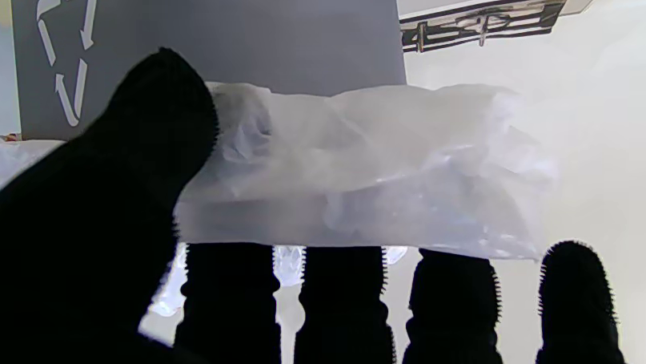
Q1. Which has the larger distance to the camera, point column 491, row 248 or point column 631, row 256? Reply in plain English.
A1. Between point column 631, row 256 and point column 491, row 248, the one that lies farther from the camera is point column 631, row 256.

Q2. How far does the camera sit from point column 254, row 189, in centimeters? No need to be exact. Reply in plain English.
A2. Looking through the camera, point column 254, row 189 is about 10 centimetres away.

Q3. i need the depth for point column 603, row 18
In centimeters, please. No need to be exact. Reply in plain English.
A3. The distance between the lens and point column 603, row 18 is 45 centimetres.

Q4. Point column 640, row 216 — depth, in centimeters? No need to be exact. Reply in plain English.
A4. Seen from the camera, point column 640, row 216 lies at a depth of 43 centimetres.

